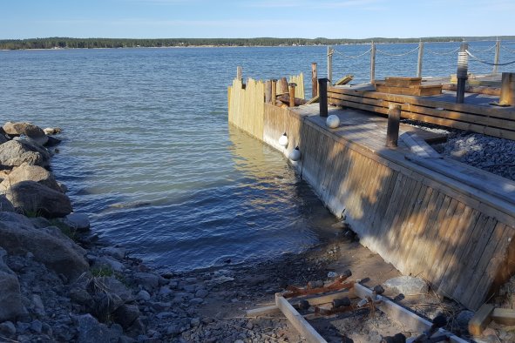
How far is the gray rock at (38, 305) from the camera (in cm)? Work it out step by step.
Opposite edges: (34, 294), (42, 317)
Real size ≈ 28.0 cm
Apparent size = sqrt((42 - 34)^2 + (317 - 294)^2) = 24 px
Focal length ≈ 500 px
Distance = focal length * real size / apparent size = 500 * 28.0 / 24 = 583.3 cm
